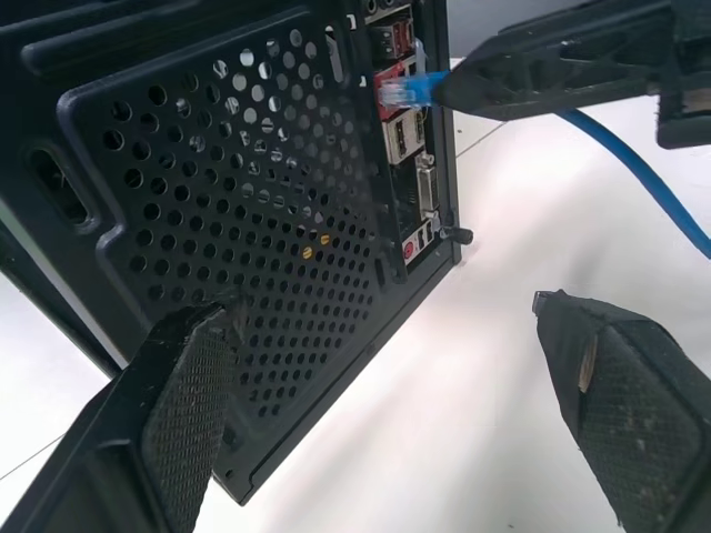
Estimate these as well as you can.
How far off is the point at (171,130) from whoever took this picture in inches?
4.7 inches
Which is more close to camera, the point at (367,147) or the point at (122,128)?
the point at (122,128)
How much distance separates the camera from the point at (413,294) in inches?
10.1 inches
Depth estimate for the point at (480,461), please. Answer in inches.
7.3 inches
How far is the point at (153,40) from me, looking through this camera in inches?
4.3 inches
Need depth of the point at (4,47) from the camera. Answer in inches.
3.5 inches
